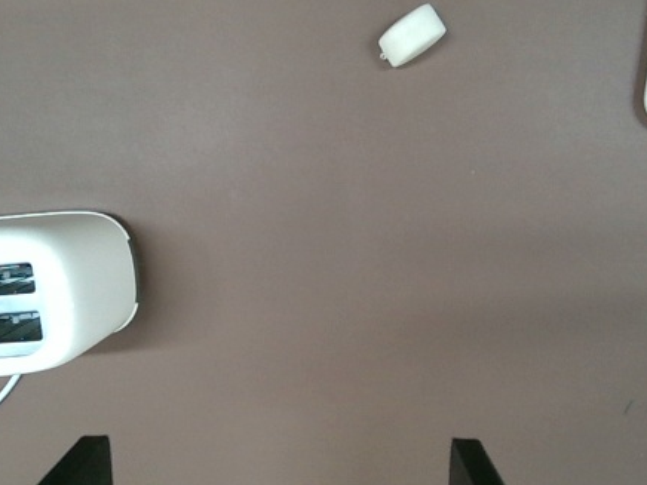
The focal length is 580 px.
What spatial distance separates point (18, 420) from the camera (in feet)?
2.147

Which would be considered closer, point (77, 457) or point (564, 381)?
point (77, 457)

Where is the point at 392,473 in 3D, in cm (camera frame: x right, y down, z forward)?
(7.9, 26.5, 65.2)

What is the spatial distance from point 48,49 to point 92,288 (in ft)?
0.894

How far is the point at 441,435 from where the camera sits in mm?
646

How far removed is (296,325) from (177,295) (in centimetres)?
13.5

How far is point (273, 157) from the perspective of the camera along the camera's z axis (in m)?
0.614

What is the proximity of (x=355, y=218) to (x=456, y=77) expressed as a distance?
18.0 cm

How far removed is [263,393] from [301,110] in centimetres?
31.5

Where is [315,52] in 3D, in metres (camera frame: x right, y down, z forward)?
(-0.009, -0.197, 0.601)

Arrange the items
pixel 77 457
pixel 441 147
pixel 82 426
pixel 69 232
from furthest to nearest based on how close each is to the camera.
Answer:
pixel 82 426, pixel 441 147, pixel 69 232, pixel 77 457

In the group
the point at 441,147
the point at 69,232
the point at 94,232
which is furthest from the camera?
the point at 441,147

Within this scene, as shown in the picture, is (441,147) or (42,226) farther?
(441,147)

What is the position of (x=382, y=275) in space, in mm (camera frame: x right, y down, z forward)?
(63, 36, 627)

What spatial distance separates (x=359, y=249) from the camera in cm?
62.4

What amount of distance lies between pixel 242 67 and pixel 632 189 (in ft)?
1.415

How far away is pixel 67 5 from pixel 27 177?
0.187 metres

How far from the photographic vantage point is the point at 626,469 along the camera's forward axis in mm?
647

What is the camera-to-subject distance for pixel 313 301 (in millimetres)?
631

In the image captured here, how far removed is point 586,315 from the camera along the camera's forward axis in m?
0.627

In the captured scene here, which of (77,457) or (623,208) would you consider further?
(623,208)

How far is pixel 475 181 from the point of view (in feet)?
2.012

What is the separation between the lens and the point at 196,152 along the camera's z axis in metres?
0.615
